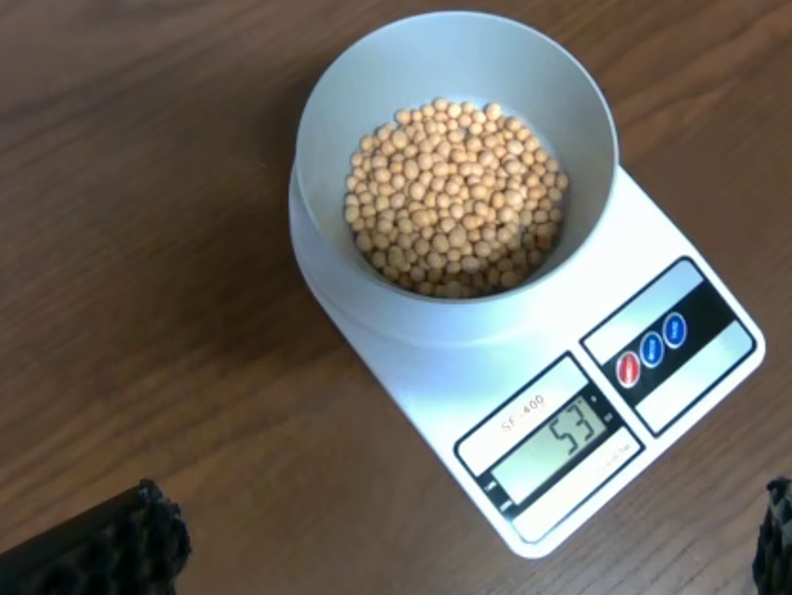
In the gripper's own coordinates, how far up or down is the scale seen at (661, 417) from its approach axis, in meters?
Down by 0.091 m.
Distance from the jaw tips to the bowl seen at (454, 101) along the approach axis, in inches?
8.6 in.
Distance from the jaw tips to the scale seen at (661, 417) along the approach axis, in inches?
6.2 in.
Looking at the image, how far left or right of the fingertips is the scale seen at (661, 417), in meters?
Right by 0.083 m.
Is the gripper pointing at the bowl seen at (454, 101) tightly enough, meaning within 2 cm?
No.
